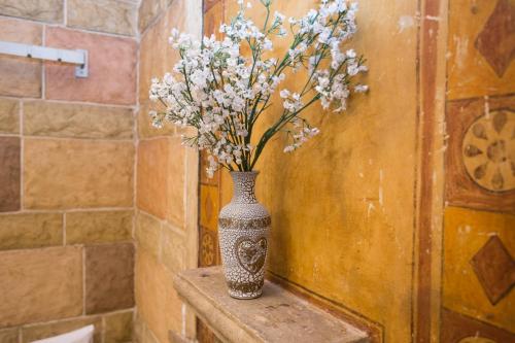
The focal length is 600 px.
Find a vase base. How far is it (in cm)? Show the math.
Location: (244, 295)
Opposite edges: (229, 295), (262, 295)
Apparent span = 262 - 229 = 33 px
True span ≈ 6.5 cm
Distance = focal length · true span / apparent span = 600 · 6.5 / 33 = 118.2 cm
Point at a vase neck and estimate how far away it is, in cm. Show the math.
Location: (244, 187)
Opposite edges: (244, 172), (244, 203)
Apparent span = 203 - 172 = 31 px
True span ≈ 6.1 cm
Distance = focal length · true span / apparent span = 600 · 6.1 / 31 = 118.1 cm
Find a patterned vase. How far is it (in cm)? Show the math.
Location: (244, 238)
Opposite edges: (243, 172), (244, 298)
Apparent span = √((244 - 243)² + (298 - 172)²) = 126 px
True span ≈ 24.4 cm
Distance = focal length · true span / apparent span = 600 · 24.4 / 126 = 116.2 cm
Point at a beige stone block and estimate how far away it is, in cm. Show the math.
Location: (77, 173)
Opposite edges: (24, 173), (132, 174)
Apparent span = √((132 - 24)² + (174 - 173)²) = 108 px
True span ≈ 39.7 cm
Distance = focal length · true span / apparent span = 600 · 39.7 / 108 = 220.6 cm
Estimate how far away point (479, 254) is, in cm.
88.0
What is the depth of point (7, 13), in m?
2.042
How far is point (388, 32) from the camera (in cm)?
101.0
